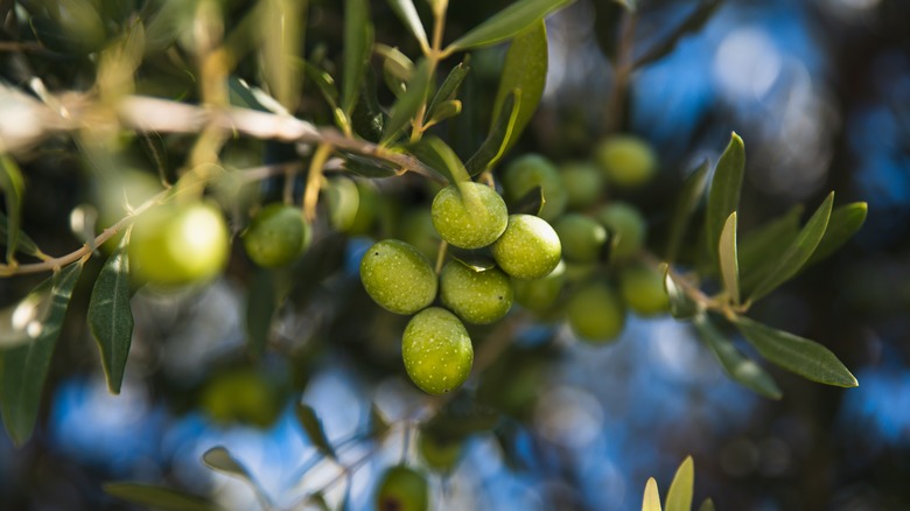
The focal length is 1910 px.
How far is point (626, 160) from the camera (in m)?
0.64
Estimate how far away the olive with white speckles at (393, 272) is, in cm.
49.3
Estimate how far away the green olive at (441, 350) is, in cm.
49.0
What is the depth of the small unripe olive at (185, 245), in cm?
45.4
